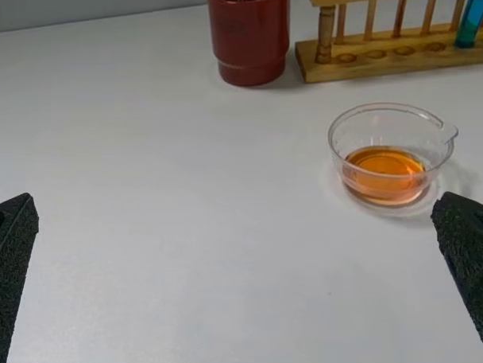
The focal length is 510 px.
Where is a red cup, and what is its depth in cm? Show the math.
Position in the image: (251, 20)
Endpoints: (210, 27), (287, 29)
Size in pixels = sqrt((287 - 210)^2 + (29 - 27)^2) = 77 px
Real size ≈ 7.2 cm
Distance from the camera = focal length * real size / size in pixels = 510 * 7.2 / 77 = 47.7 cm
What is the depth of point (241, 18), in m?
0.464
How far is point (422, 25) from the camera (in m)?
0.507
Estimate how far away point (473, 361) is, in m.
0.289
